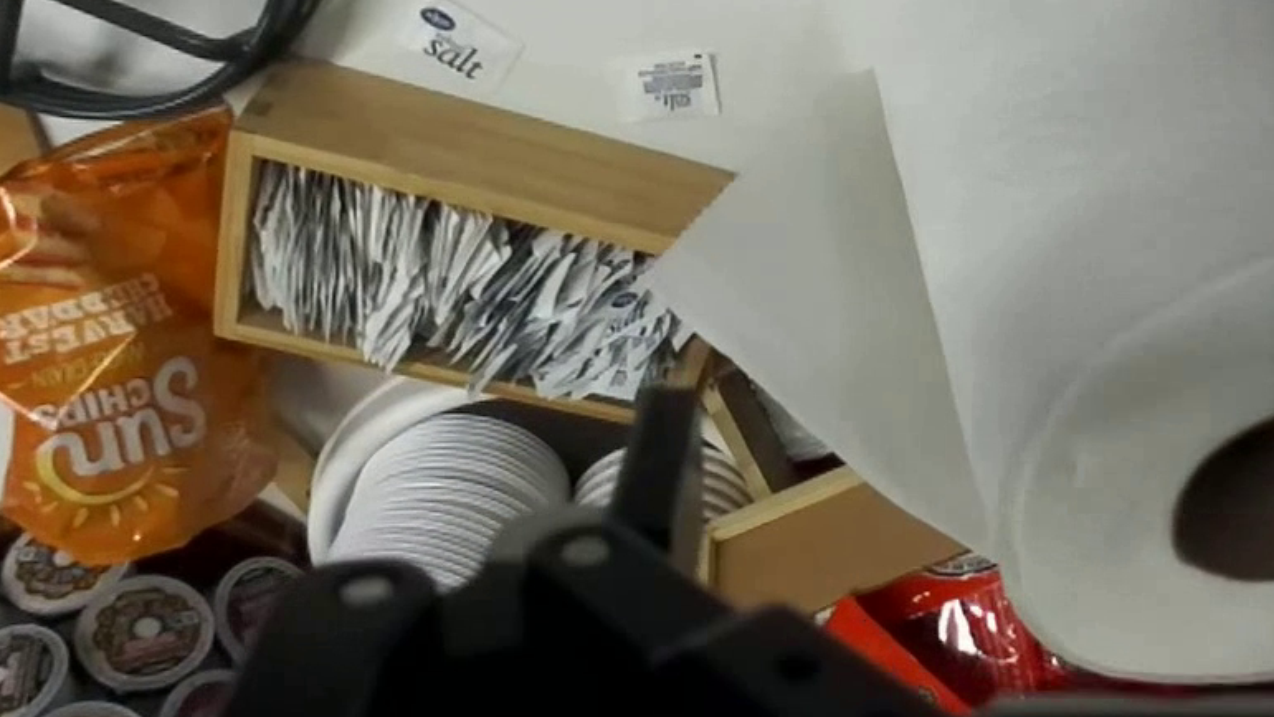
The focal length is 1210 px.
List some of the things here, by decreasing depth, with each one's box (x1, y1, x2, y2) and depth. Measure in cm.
1. coffee pod: [213, 557, 302, 664]; 54.6 cm
2. coffee pod: [73, 575, 215, 694]; 50.4 cm
3. wooden box: [215, 61, 730, 421]; 43.2 cm

